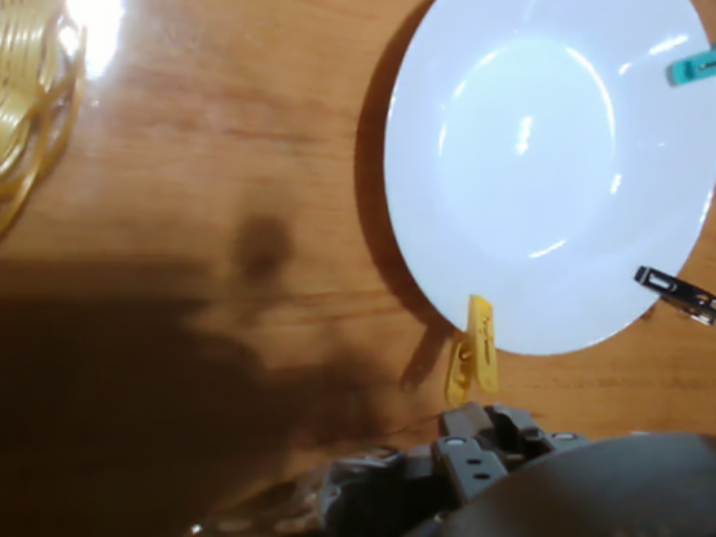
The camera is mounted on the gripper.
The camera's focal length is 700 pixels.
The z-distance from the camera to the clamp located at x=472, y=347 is 32 cm.
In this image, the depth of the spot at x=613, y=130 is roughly 38 cm.
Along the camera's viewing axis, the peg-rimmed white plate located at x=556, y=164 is 37 cm out.
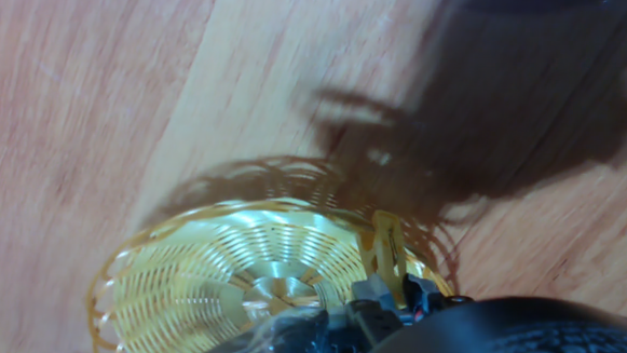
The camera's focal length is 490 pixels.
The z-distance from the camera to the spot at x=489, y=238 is 28 cm.
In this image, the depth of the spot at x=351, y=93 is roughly 24 cm.
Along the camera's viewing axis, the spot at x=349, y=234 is 28 cm out.
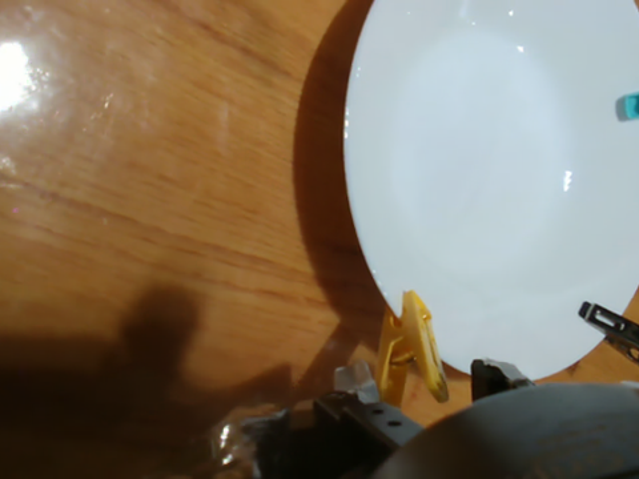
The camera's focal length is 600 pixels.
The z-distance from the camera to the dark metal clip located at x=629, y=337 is 29 cm.
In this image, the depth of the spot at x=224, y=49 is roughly 23 cm.
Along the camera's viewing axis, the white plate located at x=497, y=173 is 29 cm out.
